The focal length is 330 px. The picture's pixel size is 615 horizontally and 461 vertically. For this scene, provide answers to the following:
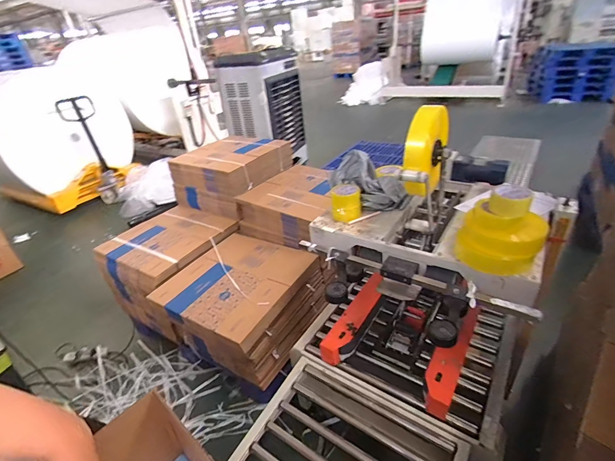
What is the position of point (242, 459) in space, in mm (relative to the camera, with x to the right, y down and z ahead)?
(-198, 692, 993)

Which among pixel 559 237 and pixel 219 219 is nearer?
pixel 559 237

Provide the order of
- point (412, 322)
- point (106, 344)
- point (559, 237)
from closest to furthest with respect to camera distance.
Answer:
point (559, 237)
point (412, 322)
point (106, 344)

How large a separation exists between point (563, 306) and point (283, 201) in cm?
142.2

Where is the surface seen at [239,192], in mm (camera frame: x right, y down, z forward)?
(-403, -224, 1938)

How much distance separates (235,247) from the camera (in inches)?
66.72

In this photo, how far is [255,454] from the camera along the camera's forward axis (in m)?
0.99

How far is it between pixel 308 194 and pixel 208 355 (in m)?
0.98

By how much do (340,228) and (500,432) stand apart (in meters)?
0.75

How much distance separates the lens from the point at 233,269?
5.251 ft

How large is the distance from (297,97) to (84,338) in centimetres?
229.2

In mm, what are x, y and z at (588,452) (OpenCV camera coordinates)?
(503, 397, 587)

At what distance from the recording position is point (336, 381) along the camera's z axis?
1.14m

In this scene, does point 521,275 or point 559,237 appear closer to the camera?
point 521,275

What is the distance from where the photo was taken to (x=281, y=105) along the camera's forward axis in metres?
2.49

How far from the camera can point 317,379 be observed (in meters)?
1.16

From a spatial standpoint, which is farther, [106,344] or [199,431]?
[106,344]

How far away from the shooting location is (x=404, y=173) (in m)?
0.87

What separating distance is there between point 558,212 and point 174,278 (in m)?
1.53

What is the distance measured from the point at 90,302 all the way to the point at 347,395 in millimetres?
1971

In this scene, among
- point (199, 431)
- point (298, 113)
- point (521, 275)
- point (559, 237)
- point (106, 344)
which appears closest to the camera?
point (521, 275)

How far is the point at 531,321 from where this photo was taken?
0.78 metres

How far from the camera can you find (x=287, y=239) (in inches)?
70.10
